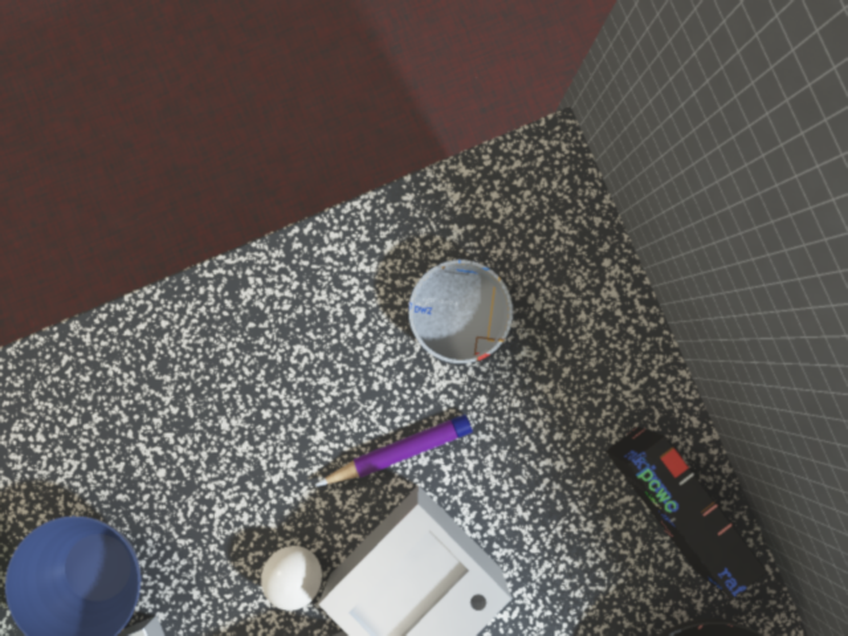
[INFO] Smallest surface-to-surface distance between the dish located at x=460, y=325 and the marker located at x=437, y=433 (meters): 0.040
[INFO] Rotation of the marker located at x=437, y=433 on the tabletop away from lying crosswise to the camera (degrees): 22
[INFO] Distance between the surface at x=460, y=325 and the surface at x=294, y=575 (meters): 0.214
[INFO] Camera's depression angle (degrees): 87
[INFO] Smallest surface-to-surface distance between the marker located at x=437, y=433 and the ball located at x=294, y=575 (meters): 0.045
